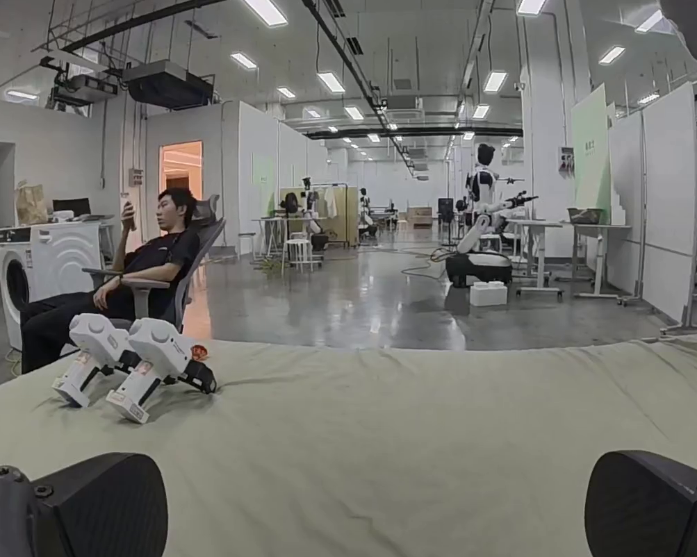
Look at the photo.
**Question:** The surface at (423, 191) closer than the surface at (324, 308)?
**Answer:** Nope

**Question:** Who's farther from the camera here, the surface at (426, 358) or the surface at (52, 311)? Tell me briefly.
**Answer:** The surface at (52, 311) lies farther out.

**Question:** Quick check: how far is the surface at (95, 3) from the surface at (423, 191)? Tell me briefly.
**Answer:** Around 6.81 metres.

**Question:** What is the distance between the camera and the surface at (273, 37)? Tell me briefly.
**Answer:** Approximately 6.13 metres.

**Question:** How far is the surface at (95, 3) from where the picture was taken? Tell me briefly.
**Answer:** The surface at (95, 3) sits about 4.60 metres away.

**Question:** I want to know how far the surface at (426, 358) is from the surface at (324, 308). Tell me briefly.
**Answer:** Looks like 2.66 metres.

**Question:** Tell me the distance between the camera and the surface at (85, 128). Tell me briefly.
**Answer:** I'd estimate 6.06 metres.

